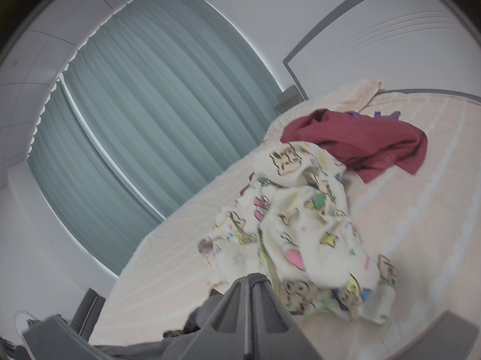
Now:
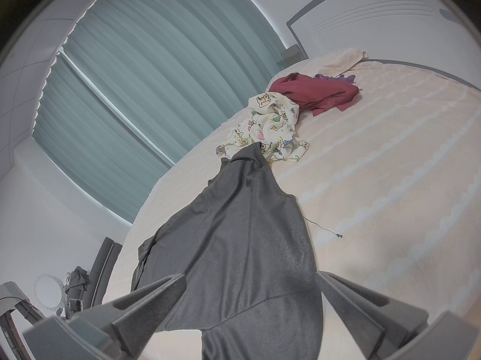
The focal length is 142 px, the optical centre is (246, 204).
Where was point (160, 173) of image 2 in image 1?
[149, 227]
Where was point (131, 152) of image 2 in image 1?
[119, 201]
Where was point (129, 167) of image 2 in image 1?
[116, 218]
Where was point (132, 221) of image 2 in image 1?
[118, 273]
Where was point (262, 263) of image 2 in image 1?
out of view
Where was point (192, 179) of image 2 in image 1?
[171, 267]
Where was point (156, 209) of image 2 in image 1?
[131, 290]
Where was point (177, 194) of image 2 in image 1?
[152, 283]
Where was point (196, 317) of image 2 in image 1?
out of view
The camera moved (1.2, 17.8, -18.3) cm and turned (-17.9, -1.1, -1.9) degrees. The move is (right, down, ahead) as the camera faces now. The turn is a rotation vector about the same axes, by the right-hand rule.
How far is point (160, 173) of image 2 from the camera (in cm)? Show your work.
In image 1: (149, 227)
Lens distortion: too large to triangulate
Depth by eye: about 167.0 cm
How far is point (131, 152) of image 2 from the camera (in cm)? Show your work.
In image 1: (119, 201)
Lens distortion: too large to triangulate
Depth by eye: about 139.8 cm
